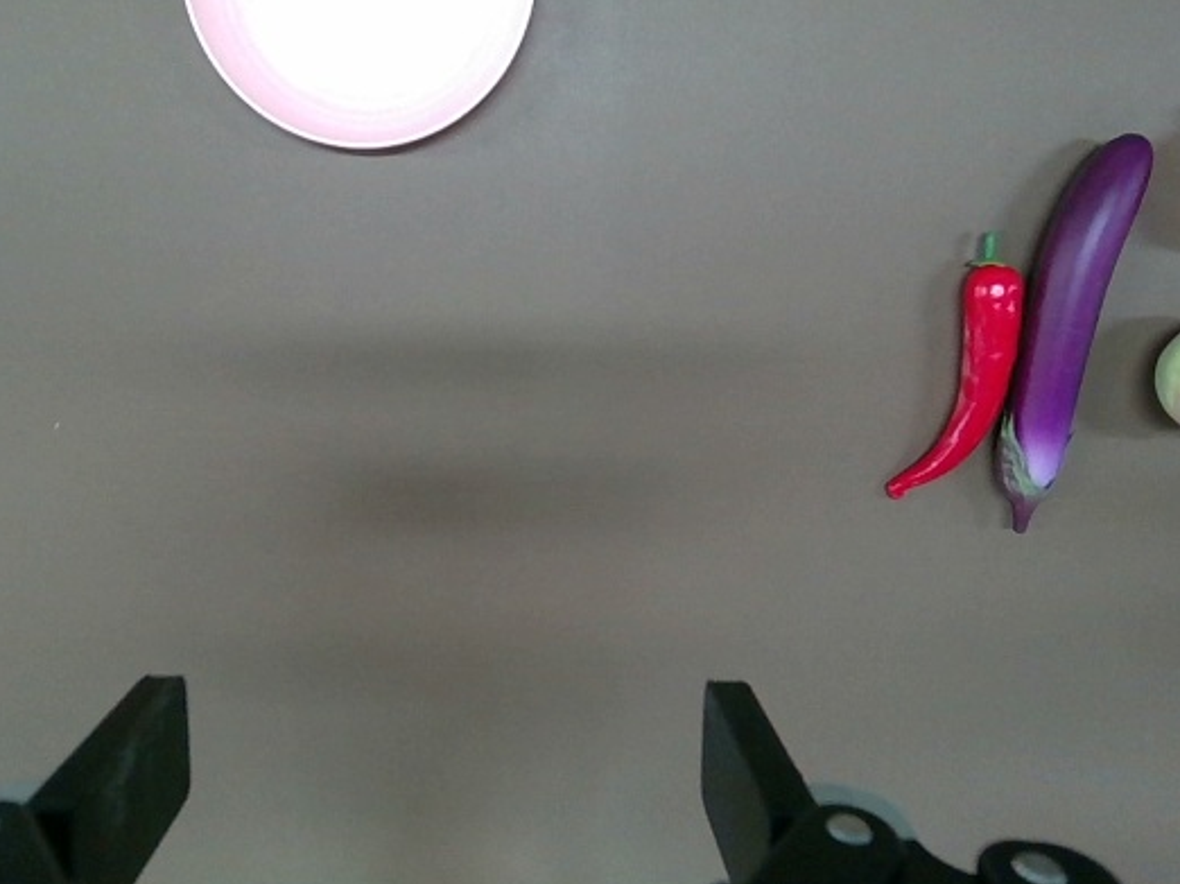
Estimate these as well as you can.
**Question:** depth of the purple eggplant
**Answer:** ~50.2 cm

**Question:** depth of the red chili
**Answer:** ~51.9 cm

**Question:** The purple eggplant — how long is it?
**Answer:** ~22.3 cm

